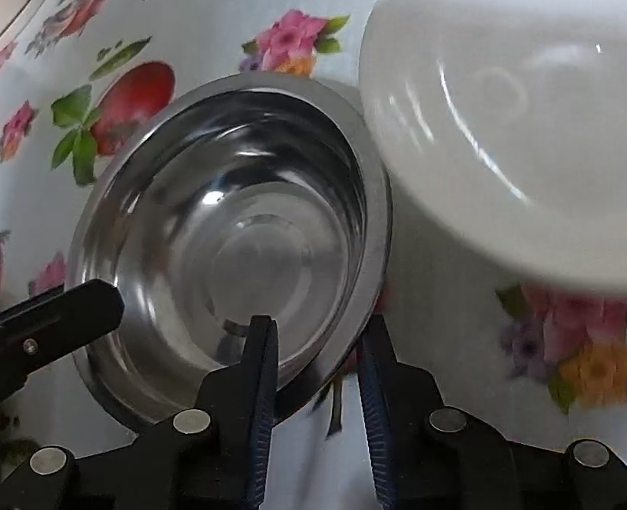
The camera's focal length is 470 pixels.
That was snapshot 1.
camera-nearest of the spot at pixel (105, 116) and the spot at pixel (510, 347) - The spot at pixel (510, 347).
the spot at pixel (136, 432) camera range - 14 cm.
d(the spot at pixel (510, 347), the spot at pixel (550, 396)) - 2 cm.
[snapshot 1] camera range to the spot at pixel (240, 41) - 23 cm.
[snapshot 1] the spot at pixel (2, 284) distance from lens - 26 cm.
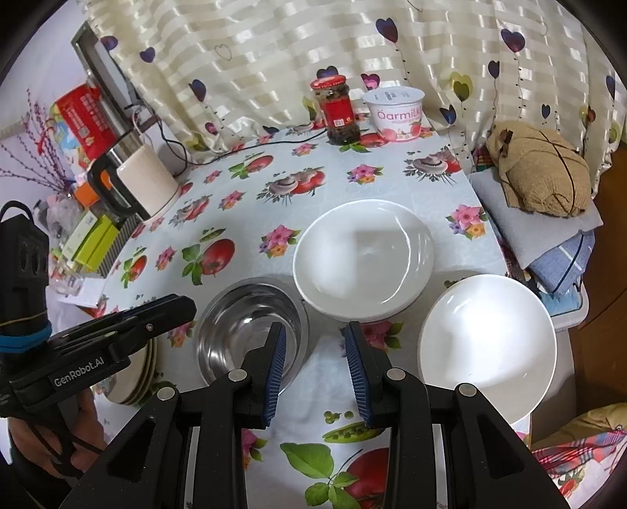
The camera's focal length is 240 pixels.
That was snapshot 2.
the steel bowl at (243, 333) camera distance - 25 cm.
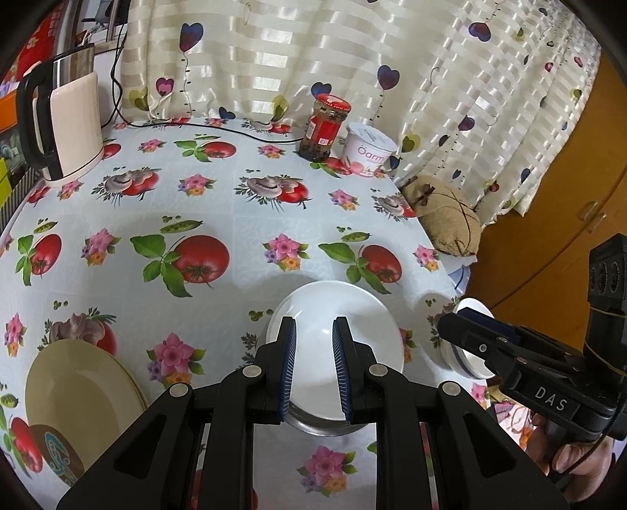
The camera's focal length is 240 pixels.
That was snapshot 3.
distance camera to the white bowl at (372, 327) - 20 cm.
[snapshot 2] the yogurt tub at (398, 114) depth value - 33 cm.
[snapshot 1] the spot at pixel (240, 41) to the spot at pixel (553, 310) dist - 20 cm.
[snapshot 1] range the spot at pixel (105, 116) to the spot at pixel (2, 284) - 13 cm.
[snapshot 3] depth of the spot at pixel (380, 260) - 34 cm.
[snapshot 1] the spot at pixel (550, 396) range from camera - 13 cm.
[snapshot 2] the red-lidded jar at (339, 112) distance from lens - 36 cm.
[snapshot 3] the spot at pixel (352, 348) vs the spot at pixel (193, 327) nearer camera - The spot at pixel (352, 348).
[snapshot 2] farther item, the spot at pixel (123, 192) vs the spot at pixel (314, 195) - The spot at pixel (123, 192).
